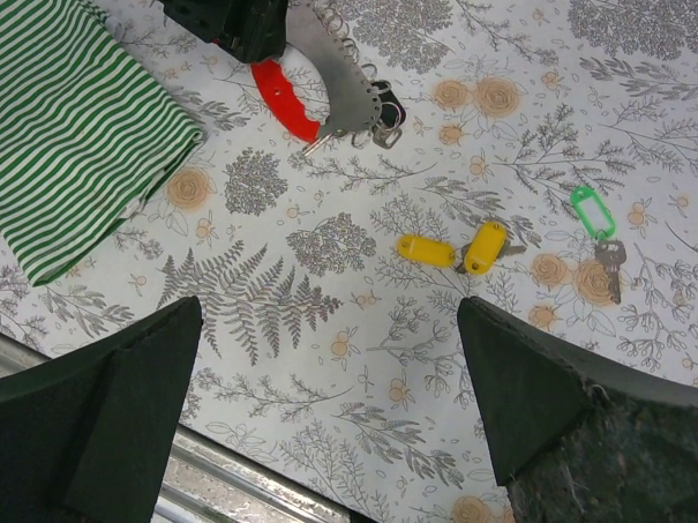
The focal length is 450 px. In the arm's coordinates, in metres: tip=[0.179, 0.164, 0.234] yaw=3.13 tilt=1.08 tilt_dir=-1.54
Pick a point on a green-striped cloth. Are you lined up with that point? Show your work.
Green-striped cloth: at (70, 133)
Spot straight below the gripper: (353, 331)
Gap right in the image ≈ -0.258 m
Gap up in the image ≈ 0.178 m
Image right, in the arm's axes = (cos(yaw), sin(yaw)) = (cos(3.13), sin(3.13)) = (-1.000, 0.012)
Image up, in the arm's axes = (-sin(yaw), cos(yaw)) = (-0.012, -1.000)
Move = gap right * image right + gap up * image up = -0.258 * (-1.000, 0.012) + 0.178 * (-0.012, -1.000) = (0.256, -0.181) m
Target = tip + move = (0.179, 0.164) + (0.256, -0.181) = (0.435, -0.017) m
Length of the move = sqrt(0.256^2 + (-0.181)^2) = 0.314 m
Lined up (within 0.02 m)? 0.314 >= 0.02, so no
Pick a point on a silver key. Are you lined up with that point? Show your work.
Silver key: at (609, 251)
Spot straight below the gripper: (353, 331)
Gap right in the image ≈ 0.213 m
Gap up in the image ≈ 0.065 m
Image right, in the arm's axes = (cos(yaw), sin(yaw)) = (cos(3.13), sin(3.13)) = (-1.000, 0.012)
Image up, in the arm's axes = (-sin(yaw), cos(yaw)) = (-0.012, -1.000)
Move = gap right * image right + gap up * image up = 0.213 * (-1.000, 0.012) + 0.065 * (-0.012, -1.000) = (-0.214, -0.062) m
Target = tip + move = (0.179, 0.164) + (-0.214, -0.062) = (-0.035, 0.102) m
Length of the move = sqrt((-0.214)^2 + (-0.062)^2) = 0.223 m
Lined up (within 0.02 m)? 0.223 >= 0.02, so no
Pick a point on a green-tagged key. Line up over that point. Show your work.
Green-tagged key: at (586, 202)
Spot straight below the gripper: (353, 331)
Gap right in the image ≈ 0.199 m
Gap up in the image ≈ 0.107 m
Image right, in the arm's axes = (cos(yaw), sin(yaw)) = (cos(3.13), sin(3.13)) = (-1.000, 0.012)
Image up, in the arm's axes = (-sin(yaw), cos(yaw)) = (-0.012, -1.000)
Move = gap right * image right + gap up * image up = 0.199 * (-1.000, 0.012) + 0.107 * (-0.012, -1.000) = (-0.200, -0.105) m
Target = tip + move = (0.179, 0.164) + (-0.200, -0.105) = (-0.021, 0.059) m
Length of the move = sqrt((-0.200)^2 + (-0.105)^2) = 0.226 m
Already lined up (within 0.02 m)? 0.226 >= 0.02, so no
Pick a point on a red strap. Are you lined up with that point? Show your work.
Red strap: at (276, 89)
Spot straight below the gripper: (353, 331)
Gap right in the image ≈ -0.070 m
Gap up in the image ≈ 0.218 m
Image right, in the arm's axes = (cos(yaw), sin(yaw)) = (cos(3.13), sin(3.13)) = (-1.000, 0.012)
Image up, in the arm's axes = (-sin(yaw), cos(yaw)) = (-0.012, -1.000)
Move = gap right * image right + gap up * image up = -0.070 * (-1.000, 0.012) + 0.218 * (-0.012, -1.000) = (0.067, -0.219) m
Target = tip + move = (0.179, 0.164) + (0.067, -0.219) = (0.246, -0.055) m
Length of the move = sqrt(0.067^2 + (-0.219)^2) = 0.229 m
Lined up (within 0.02 m)? 0.229 >= 0.02, so no
